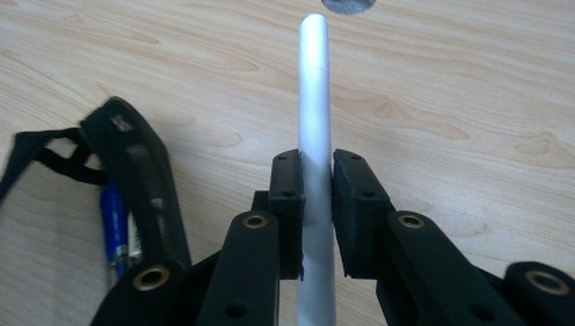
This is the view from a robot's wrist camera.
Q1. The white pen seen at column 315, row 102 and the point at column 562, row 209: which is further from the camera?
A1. The farther one is the point at column 562, row 209.

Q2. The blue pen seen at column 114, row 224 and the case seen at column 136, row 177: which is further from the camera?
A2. The farther one is the blue pen.

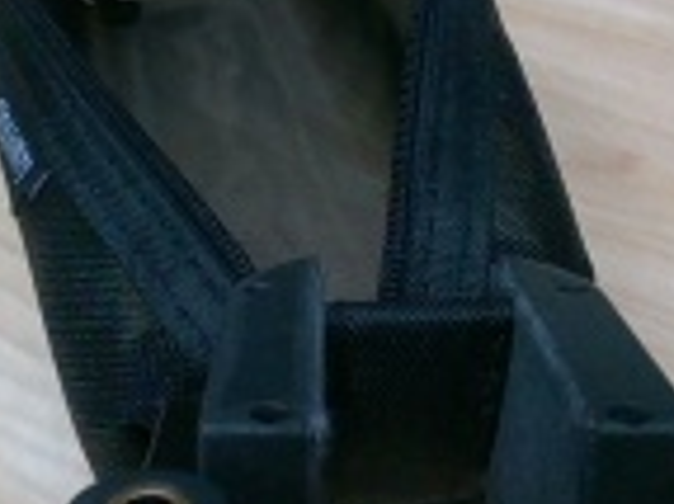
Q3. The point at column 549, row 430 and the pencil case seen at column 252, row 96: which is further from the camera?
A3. The farther one is the pencil case seen at column 252, row 96.

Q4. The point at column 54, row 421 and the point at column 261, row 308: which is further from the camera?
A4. The farther one is the point at column 54, row 421.

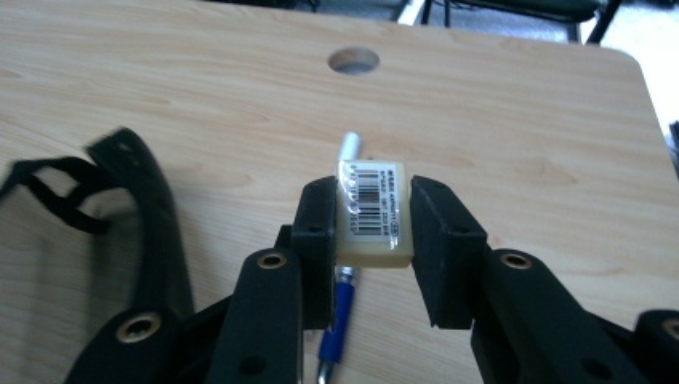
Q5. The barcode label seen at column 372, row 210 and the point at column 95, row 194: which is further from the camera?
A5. The farther one is the point at column 95, row 194.

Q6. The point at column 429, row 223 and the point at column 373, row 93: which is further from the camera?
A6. The farther one is the point at column 373, row 93.

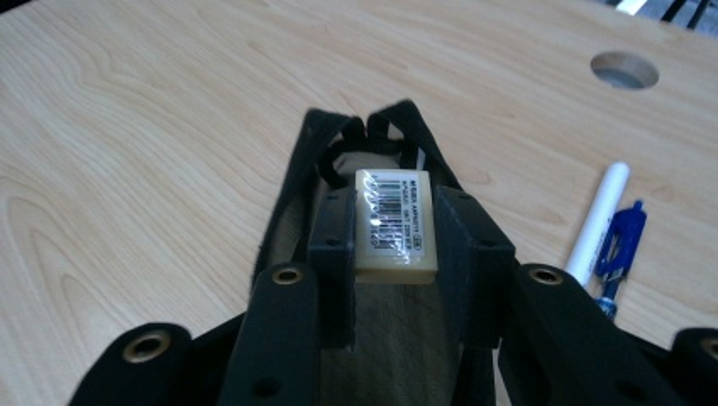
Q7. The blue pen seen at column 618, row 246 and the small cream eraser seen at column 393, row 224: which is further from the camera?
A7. The farther one is the blue pen.

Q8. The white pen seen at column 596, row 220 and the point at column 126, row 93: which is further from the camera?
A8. The farther one is the point at column 126, row 93.

